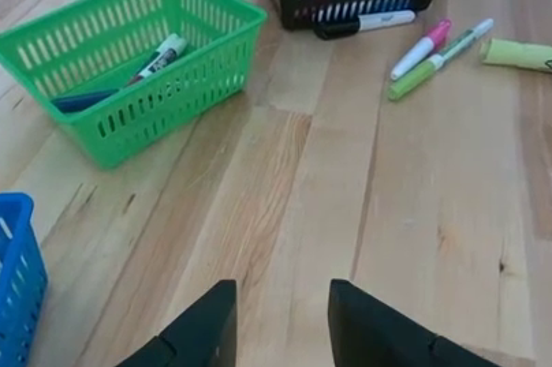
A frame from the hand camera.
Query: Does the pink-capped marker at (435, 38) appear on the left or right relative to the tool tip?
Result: right
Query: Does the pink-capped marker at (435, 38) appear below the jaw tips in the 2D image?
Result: no
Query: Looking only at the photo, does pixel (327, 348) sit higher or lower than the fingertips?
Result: lower
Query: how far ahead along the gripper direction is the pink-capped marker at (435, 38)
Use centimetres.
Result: 27.4
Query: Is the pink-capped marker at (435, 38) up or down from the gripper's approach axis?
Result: up
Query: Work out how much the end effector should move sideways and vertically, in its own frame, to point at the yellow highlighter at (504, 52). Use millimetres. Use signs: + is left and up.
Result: [-182, 65]
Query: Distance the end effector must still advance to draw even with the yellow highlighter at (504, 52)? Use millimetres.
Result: 255
